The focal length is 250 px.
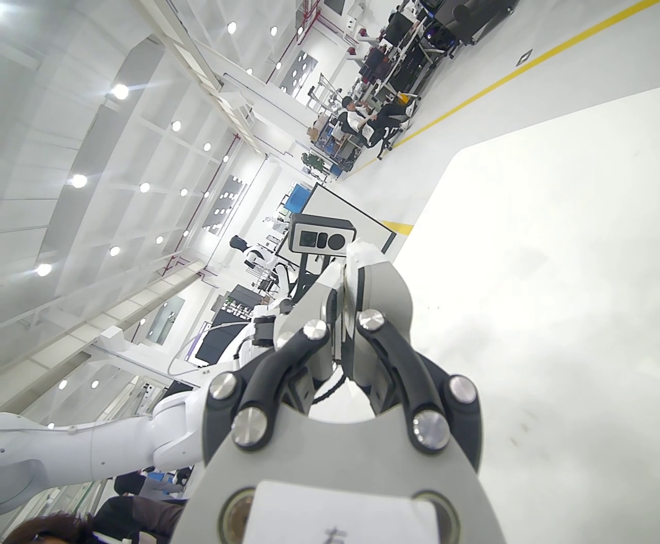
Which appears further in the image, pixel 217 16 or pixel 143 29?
pixel 217 16

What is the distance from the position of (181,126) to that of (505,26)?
16.254 ft

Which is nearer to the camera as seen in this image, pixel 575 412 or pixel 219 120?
pixel 575 412

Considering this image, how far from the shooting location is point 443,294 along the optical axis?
399 millimetres

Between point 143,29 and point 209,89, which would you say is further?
point 209,89

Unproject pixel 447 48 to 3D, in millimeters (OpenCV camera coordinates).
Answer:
(1773, -3361, 3794)

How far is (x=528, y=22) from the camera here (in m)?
2.06

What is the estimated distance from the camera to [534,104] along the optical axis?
1488mm

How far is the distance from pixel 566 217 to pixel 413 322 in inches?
10.14

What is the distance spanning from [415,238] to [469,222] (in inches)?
5.93

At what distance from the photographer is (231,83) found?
14.208ft

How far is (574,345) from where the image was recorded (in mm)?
213

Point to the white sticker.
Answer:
(343, 515)

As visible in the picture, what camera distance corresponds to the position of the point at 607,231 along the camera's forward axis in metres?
0.23

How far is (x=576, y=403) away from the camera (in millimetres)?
190

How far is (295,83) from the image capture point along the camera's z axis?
234.16 inches

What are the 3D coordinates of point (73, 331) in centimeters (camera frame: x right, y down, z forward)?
(-436.5, 121.7, 372.7)

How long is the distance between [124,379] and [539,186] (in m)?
7.11
